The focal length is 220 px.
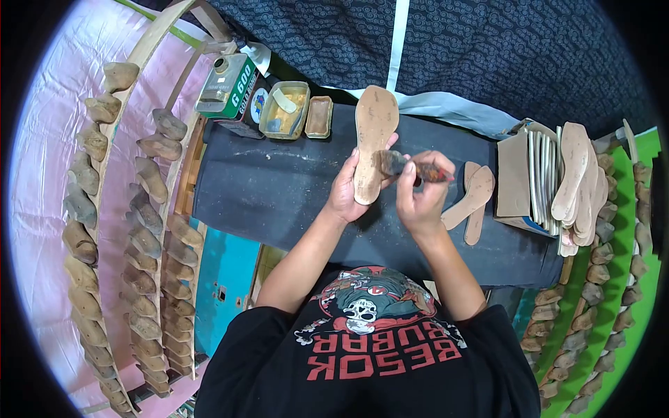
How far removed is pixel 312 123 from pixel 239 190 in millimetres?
299

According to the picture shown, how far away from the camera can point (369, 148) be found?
0.360m

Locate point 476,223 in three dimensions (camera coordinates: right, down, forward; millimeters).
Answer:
(400, 49, 534)

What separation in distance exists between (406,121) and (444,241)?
1.340 ft

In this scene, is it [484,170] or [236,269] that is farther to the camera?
[236,269]

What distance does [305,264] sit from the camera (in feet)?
1.223

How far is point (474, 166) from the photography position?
1.782 ft

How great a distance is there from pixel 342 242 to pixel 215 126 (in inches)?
22.69

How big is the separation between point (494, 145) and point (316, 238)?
2.049 ft

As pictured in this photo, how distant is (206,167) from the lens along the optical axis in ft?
2.052

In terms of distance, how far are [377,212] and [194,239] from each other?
1.974 ft

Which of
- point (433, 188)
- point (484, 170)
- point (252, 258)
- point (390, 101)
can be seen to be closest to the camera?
point (433, 188)

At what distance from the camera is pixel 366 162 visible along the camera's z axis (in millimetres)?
362

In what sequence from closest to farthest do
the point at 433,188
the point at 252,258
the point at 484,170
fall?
the point at 433,188 < the point at 484,170 < the point at 252,258

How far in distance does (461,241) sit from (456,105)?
0.529 meters

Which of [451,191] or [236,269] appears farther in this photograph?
[236,269]

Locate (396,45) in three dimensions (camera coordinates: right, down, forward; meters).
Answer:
(0.149, -0.424, 0.432)

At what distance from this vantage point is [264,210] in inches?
23.55

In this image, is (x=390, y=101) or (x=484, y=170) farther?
(x=484, y=170)

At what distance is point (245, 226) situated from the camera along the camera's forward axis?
23.63 inches

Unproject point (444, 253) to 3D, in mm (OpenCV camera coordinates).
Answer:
(170, 75, 312)

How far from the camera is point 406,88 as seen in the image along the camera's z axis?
1.955 ft

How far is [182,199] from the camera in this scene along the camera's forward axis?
617 millimetres
